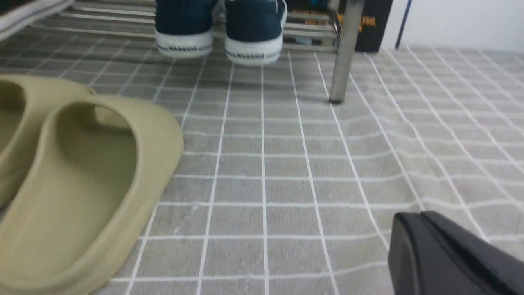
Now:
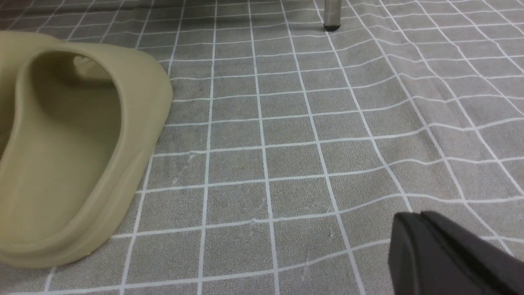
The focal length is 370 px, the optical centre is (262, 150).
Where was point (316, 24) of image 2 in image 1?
[322, 96]
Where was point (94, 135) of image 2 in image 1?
[106, 179]
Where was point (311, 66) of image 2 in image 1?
[315, 134]
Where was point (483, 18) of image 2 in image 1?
[475, 106]
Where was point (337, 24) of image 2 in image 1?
[341, 99]
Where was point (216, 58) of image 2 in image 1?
[227, 117]
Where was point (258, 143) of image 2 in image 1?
[260, 201]
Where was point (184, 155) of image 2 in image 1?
[187, 206]
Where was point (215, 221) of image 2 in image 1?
[212, 273]
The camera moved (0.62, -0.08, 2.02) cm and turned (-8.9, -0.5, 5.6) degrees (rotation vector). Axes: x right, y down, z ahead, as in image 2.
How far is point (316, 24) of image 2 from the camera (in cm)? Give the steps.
Same point in image 1: (322, 96)
Lens distortion: small
Without the rotation = (322, 96) rotated by (8.9, 0.5, -5.6) degrees = (319, 29)
Shift in y = 29 - 24 = 5 px, too small to triangulate
Depth ≈ 49.7 cm
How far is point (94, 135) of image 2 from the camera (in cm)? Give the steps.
Same point in image 1: (106, 179)
Lens distortion: small
Without the rotation = (106, 179) rotated by (8.9, 0.5, -5.6) degrees = (111, 136)
Shift in x = 111 - 94 = 17 px
Pixels from centre = 111 - 262 = -151 px
Depth = (focal length × move right - pixels from centre × move ahead) / shift = (370 × 0.62 - (-151) × 2.02) / 17 = (229.4 - (-305.02)) / 17 = 534.42 / 17 = 31.4 cm
